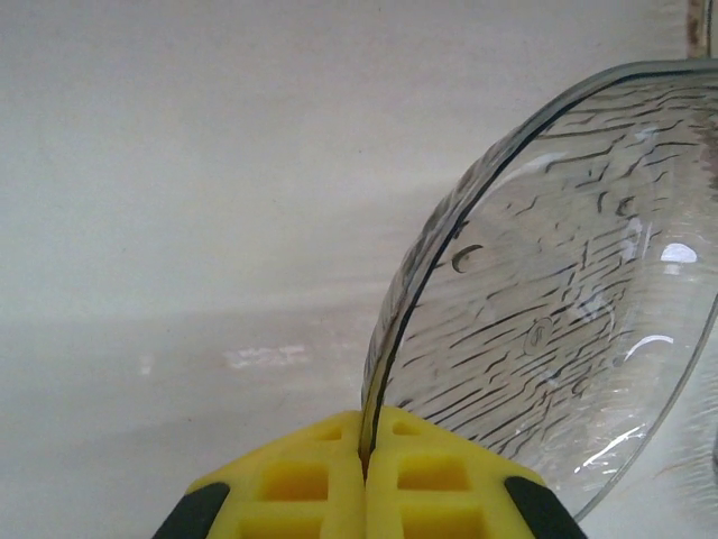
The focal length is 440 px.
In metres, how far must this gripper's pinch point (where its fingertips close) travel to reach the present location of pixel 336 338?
0.05

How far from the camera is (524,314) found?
14.2 cm

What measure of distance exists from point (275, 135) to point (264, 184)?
14 millimetres

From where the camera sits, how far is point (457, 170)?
0.13 metres

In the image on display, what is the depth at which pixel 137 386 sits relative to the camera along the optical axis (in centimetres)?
12.8

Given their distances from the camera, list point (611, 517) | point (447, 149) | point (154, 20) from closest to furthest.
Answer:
point (154, 20) < point (447, 149) < point (611, 517)

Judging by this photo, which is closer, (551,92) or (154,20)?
(154,20)

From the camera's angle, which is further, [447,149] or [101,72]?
[447,149]

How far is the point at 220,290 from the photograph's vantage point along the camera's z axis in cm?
12.6

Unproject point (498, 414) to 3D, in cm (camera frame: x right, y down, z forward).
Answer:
(4.7, 4.9, 14.7)

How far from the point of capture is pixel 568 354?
154 mm

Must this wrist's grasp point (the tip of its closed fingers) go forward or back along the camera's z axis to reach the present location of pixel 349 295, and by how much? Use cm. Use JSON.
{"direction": "forward", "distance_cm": 4.2}

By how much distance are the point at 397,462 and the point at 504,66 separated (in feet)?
0.37

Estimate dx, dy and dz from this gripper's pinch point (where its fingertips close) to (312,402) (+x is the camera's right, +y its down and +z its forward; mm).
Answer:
(-17, 8, 49)

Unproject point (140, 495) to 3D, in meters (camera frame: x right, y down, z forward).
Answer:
(-0.069, 0.071, 0.137)

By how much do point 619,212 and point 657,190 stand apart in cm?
1.8

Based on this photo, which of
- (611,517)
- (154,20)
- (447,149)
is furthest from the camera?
(611,517)

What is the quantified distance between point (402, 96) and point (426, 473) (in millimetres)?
97

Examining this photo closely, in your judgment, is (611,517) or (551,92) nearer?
(551,92)

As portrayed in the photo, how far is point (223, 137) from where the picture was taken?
0.378 ft

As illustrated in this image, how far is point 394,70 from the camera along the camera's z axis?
0.397 feet

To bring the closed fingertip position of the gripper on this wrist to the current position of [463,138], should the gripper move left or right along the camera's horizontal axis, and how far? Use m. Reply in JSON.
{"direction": "right", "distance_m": 0.029}

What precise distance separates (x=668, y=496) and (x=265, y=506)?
223 millimetres

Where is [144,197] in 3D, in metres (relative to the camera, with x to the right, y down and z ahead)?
(-0.056, -0.019, 0.114)

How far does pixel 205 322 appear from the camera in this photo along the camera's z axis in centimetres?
12.7

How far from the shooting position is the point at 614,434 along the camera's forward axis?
0.18 metres

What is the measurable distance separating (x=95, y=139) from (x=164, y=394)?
0.07 meters
